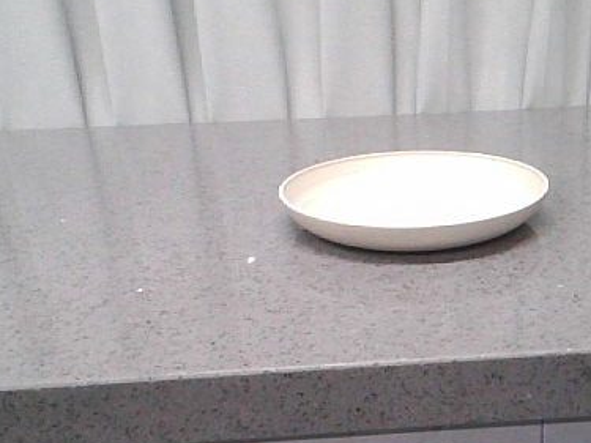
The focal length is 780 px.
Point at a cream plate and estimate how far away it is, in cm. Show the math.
Location: (410, 201)
Edges: (282, 201), (541, 201)
Size in the image = 541 − 282 = 259 px
Physical size ≈ 18.7 cm
Depth = focal length × physical size / size in the image = 780 × 18.7 / 259 = 56.3 cm
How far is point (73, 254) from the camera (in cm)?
54.5
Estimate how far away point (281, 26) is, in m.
0.938
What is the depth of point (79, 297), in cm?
47.5
